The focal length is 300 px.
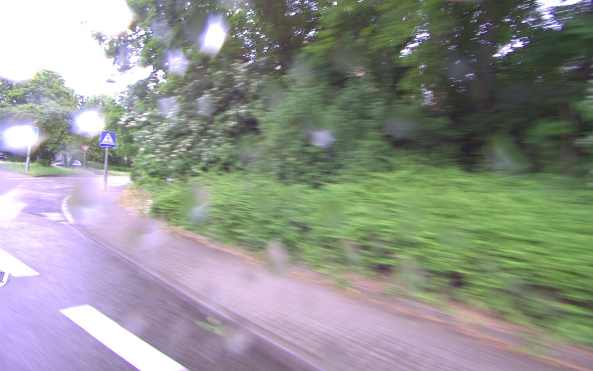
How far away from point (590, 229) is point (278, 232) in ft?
13.3

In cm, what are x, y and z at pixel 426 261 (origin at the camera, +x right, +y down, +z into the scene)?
(166, 84, 393)

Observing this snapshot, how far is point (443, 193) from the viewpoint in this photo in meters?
5.02

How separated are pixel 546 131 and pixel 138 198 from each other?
13.4m

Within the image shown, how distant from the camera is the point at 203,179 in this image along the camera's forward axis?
785 cm

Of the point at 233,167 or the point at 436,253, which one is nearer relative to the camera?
the point at 436,253

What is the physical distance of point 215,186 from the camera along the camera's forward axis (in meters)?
6.74

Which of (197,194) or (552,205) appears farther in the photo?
(197,194)

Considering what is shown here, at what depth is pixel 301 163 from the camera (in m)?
6.16

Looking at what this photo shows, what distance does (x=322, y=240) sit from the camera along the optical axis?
16.5 feet

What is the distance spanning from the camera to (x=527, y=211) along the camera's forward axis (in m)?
3.55

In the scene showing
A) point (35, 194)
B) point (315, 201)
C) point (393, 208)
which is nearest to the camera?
point (393, 208)

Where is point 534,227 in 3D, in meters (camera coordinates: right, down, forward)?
(2.61, 0.35, 3.37)

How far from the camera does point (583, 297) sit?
3036 millimetres

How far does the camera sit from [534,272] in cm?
327

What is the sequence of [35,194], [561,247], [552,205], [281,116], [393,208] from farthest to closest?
[35,194], [281,116], [393,208], [552,205], [561,247]

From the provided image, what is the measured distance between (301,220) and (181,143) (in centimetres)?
548

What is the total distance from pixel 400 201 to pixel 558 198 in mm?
2018

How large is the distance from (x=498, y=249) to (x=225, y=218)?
472 centimetres

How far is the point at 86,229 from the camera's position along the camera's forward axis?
7.21 meters

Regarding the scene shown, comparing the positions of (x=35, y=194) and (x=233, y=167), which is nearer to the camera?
(x=233, y=167)

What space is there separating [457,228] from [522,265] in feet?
2.72

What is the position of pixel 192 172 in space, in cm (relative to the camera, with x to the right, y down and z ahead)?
(-300, -59, 870)
